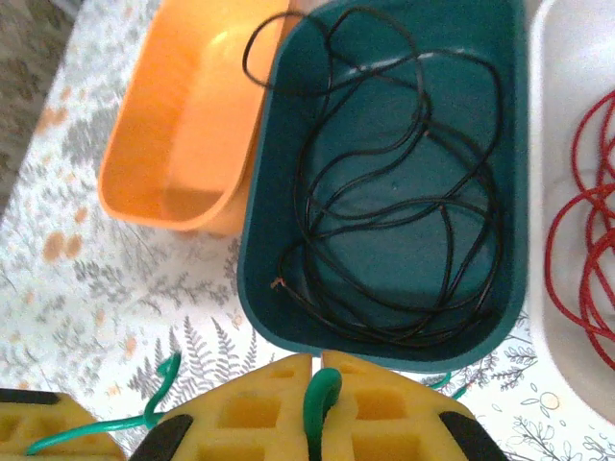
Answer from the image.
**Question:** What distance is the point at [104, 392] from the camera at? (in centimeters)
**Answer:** 35.3 centimeters

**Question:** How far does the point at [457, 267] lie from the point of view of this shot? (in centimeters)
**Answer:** 24.3 centimeters

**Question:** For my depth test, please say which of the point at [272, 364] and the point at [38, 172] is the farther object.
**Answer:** the point at [38, 172]

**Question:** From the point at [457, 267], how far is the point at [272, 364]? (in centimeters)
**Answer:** 19.1 centimeters

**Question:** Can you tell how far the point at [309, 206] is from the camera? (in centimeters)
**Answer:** 29.8 centimeters

